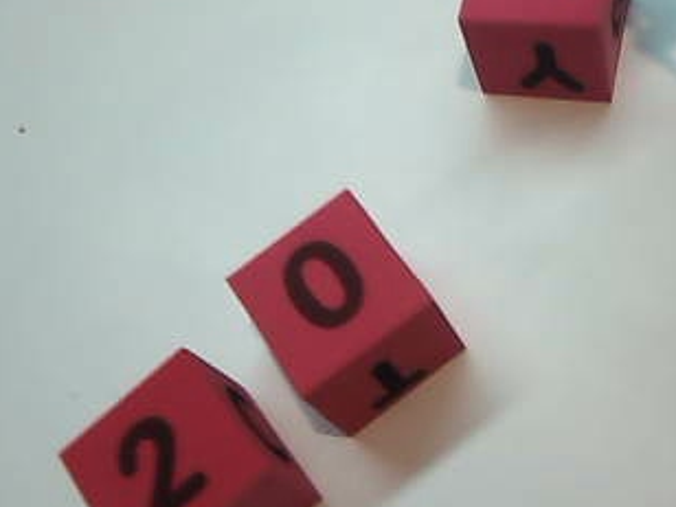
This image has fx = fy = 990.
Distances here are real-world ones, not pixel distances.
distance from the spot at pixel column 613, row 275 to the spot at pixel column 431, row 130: 0.092 m
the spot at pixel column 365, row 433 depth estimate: 0.347 m
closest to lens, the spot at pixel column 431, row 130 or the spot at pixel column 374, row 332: the spot at pixel column 374, row 332
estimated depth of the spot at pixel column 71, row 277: 0.411 m
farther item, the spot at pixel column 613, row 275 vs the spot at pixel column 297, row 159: the spot at pixel column 297, row 159
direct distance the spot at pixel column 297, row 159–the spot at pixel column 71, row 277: 0.103 m
